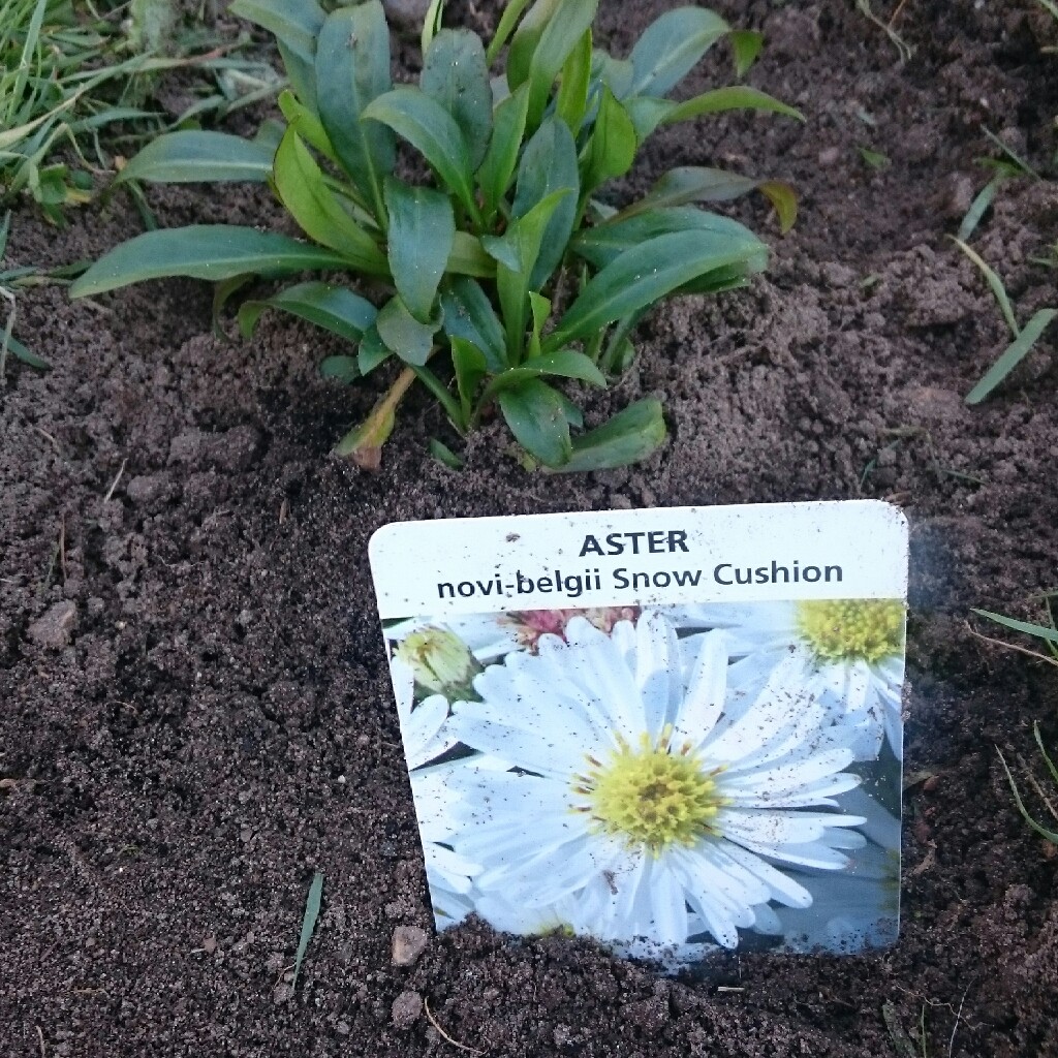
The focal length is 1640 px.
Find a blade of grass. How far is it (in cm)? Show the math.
Position in the image: (308, 921)
Endpoints: (293, 986), (319, 873)
Apparent span = sqrt((319 - 293)^2 + (986 - 873)^2) = 116 px
True span: about 1.7 cm
Distance from the camera = focal length * true span / apparent span = 1640 * 1.7 / 116 = 24.0 cm
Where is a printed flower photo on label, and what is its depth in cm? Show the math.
Position in the image: (660, 774)
Endpoints: (406, 752), (897, 790)
Apparent span = sqrt((897 - 406)^2 + (790 - 752)^2) = 492 px
True span: about 6.9 cm
Distance from the camera = focal length * true span / apparent span = 1640 * 6.9 / 492 = 23.0 cm
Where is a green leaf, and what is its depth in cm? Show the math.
Position in the image: (204, 256)
Endpoints: (70, 288), (347, 258)
Apparent span = sqrt((347 - 70)^2 + (288 - 258)^2) = 279 px
True span: about 4.1 cm
Distance from the camera = focal length * true span / apparent span = 1640 * 4.1 / 279 = 24.1 cm
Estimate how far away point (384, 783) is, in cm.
24.4
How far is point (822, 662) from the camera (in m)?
0.221
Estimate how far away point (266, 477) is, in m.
0.252
